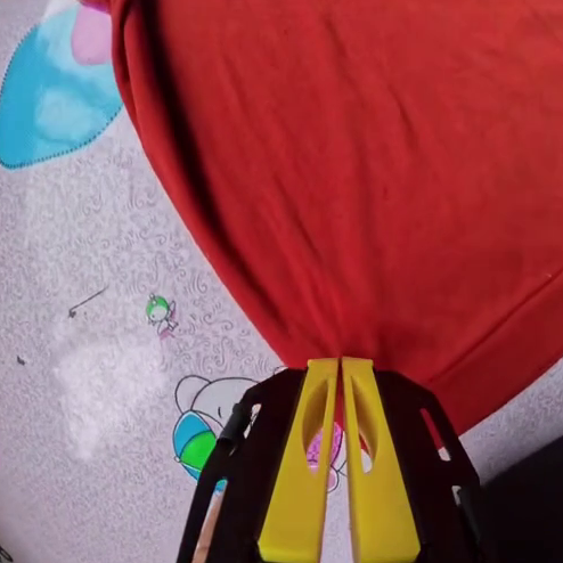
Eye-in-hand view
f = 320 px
If I'm looking through this camera, how far away is the spot at column 561, row 220? Report lengths in millimeters. Leave out the unit.
145
the depth at the spot at column 164, row 426? Report lengths in millimeters. Leave out the unit.
182
Give the depth of the spot at column 122, row 389 relative to the camera. Report lengths in millimeters. Leave out the unit.
181
Please compute the straight-line distance between the spot at column 448, row 511 and the spot at column 164, row 426. Report lengths in millimeters. Leave out the unit.
176
which of the spot at column 551, row 151 and the spot at column 448, row 511 does the camera see from farther away
spot at column 551, row 151
